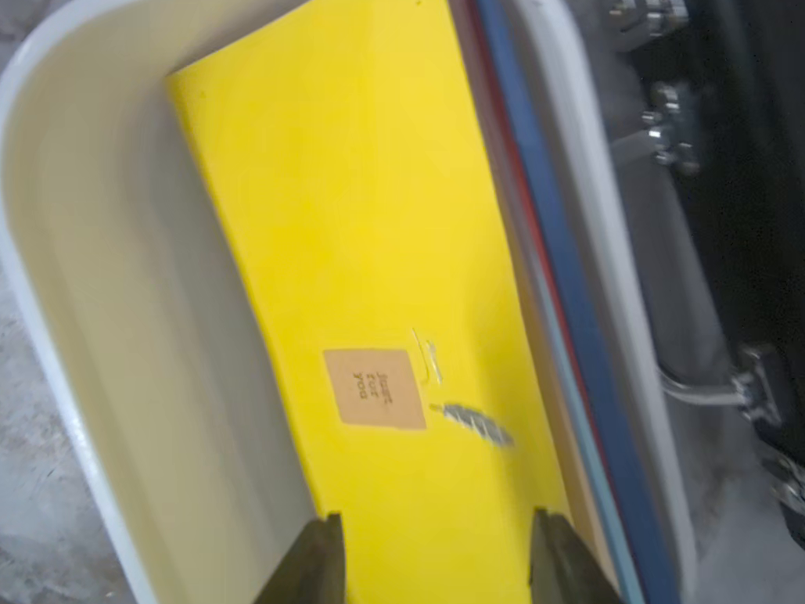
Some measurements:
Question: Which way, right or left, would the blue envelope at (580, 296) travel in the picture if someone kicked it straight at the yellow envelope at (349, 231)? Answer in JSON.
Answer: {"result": "left"}

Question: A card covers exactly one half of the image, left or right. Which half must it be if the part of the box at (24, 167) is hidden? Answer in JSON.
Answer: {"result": "left"}

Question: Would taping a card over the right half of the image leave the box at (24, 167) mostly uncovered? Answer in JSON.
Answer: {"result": "yes"}

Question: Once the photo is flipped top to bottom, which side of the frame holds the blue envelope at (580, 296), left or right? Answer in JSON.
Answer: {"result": "right"}

